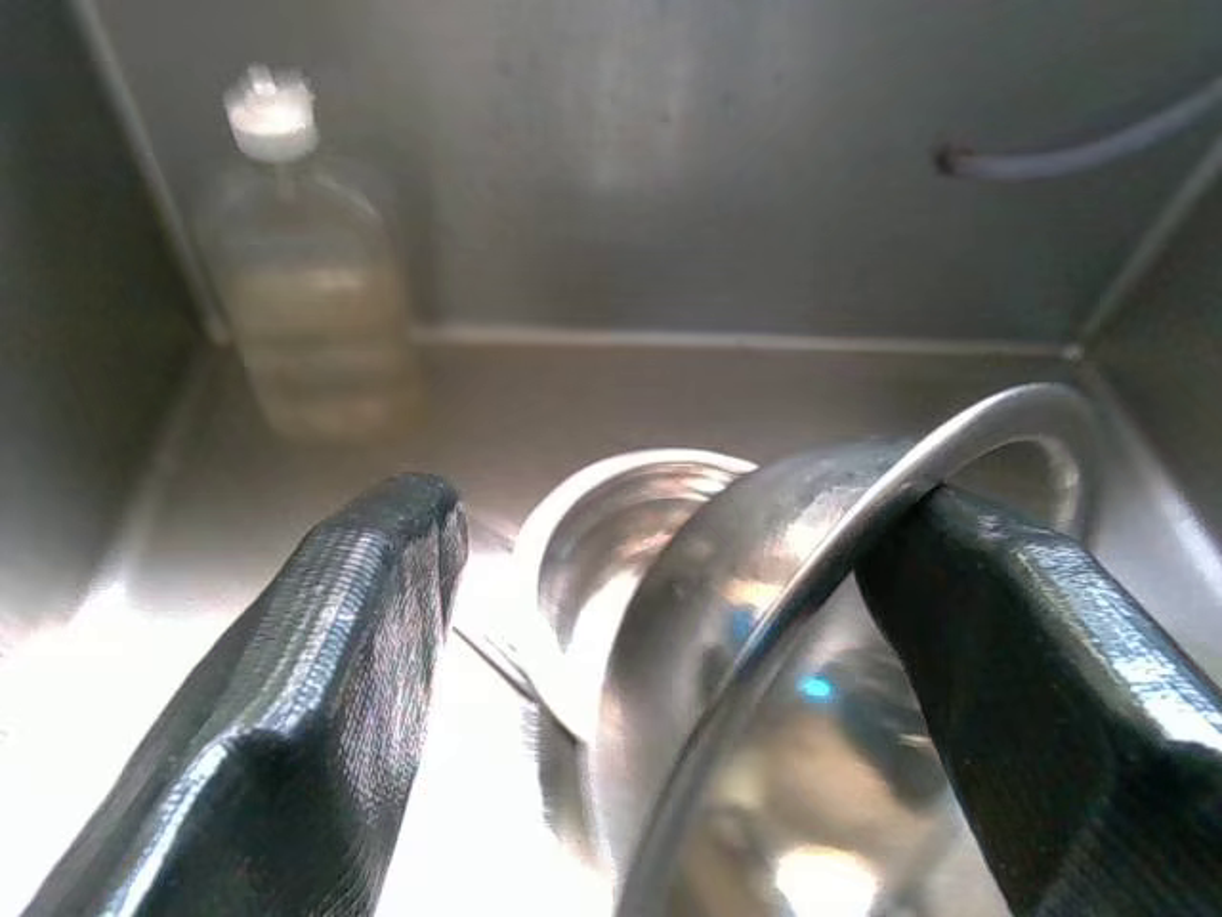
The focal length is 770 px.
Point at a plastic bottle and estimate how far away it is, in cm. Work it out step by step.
Position in the image: (298, 253)
Endpoints: (238, 84), (367, 438)
Size in pixels = √((367 - 238)² + (438 - 84)²) = 377 px
Actual size ≈ 15.7 cm
Distance from the camera = focal length · actual size / size in pixels = 770 · 15.7 / 377 = 32.1 cm
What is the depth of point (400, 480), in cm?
9.3
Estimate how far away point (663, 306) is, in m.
0.407
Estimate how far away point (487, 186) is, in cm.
34.5
